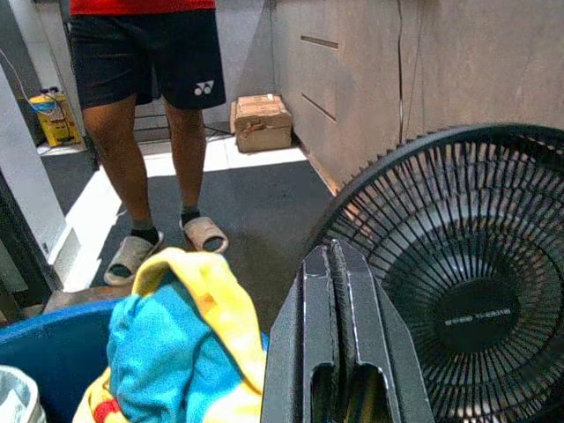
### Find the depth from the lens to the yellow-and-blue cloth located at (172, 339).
26.4 cm

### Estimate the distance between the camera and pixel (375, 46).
99.2 cm

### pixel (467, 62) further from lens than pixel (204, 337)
Yes

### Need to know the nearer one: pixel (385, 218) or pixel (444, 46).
Pixel (385, 218)

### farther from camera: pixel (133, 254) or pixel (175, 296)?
Pixel (133, 254)

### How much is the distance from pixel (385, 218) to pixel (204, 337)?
18.1 cm

